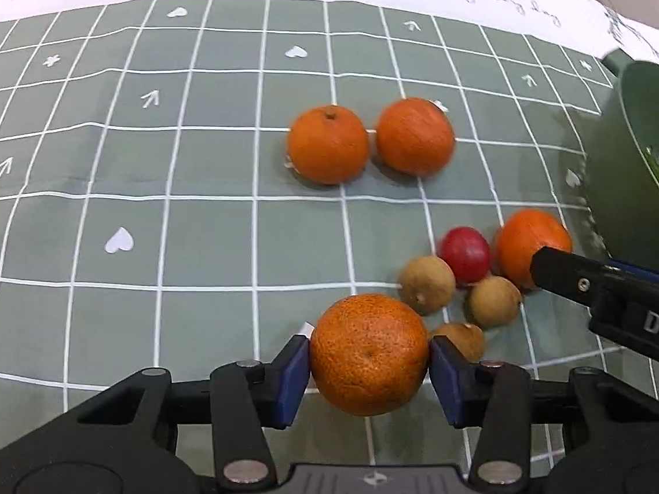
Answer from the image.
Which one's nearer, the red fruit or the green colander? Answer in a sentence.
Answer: The red fruit is nearer.
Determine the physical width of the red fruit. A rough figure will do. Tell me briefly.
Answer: Around 23 mm, I'd say.
